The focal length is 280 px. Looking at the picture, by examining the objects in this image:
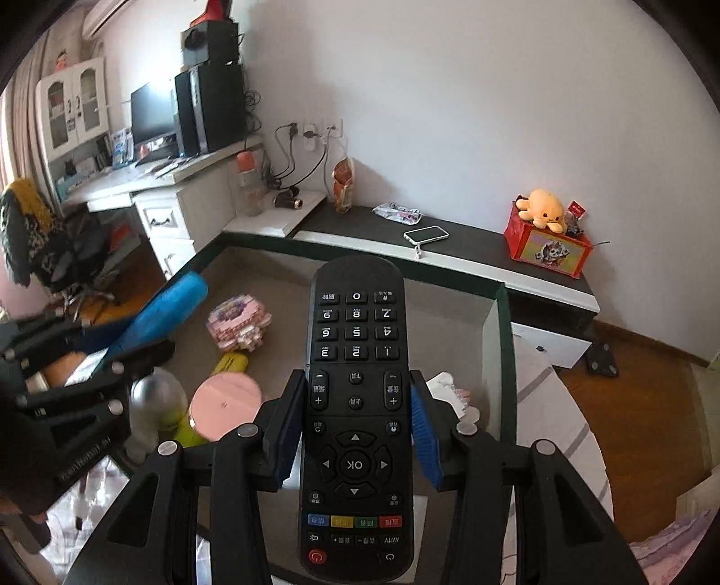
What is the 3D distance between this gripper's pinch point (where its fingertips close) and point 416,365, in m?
0.096

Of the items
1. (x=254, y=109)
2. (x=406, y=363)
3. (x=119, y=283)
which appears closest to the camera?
(x=406, y=363)

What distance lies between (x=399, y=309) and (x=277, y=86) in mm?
1213

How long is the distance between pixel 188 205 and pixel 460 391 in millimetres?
941

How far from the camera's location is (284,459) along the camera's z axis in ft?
0.230

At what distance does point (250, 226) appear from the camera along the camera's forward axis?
95.0 cm

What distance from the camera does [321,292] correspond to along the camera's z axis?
0.426 feet

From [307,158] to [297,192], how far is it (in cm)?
15.8

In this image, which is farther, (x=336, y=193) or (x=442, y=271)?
(x=336, y=193)

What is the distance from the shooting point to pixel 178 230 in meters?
0.799

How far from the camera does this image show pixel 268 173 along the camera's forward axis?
1108 millimetres

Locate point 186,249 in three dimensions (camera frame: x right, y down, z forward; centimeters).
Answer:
(-60.5, -21.4, 85.7)

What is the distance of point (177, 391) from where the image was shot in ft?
0.504

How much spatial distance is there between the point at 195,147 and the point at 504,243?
4.097 feet

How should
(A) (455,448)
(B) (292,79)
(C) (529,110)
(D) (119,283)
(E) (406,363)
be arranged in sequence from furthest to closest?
(D) (119,283) > (B) (292,79) > (C) (529,110) > (E) (406,363) > (A) (455,448)

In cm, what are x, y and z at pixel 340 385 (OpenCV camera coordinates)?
(-0.5, 3.0, 10.5)

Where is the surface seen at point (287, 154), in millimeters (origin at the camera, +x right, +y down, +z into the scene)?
(-288, -665, 1044)

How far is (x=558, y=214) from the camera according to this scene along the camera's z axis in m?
0.719

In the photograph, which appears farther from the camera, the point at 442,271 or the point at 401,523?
the point at 442,271

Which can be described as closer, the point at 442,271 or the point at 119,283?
the point at 442,271

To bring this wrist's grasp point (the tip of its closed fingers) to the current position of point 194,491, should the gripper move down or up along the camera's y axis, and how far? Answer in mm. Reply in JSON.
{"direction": "down", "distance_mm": 17}

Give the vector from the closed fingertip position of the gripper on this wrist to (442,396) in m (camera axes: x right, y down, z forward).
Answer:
(0.054, 0.018, 0.032)

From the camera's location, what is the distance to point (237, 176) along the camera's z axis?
2.999 feet

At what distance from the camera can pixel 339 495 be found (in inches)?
3.17

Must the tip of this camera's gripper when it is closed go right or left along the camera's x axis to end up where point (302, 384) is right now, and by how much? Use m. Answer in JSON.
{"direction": "left", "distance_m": 0.021}

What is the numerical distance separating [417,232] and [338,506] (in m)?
0.978

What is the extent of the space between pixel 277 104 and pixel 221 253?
103.8cm
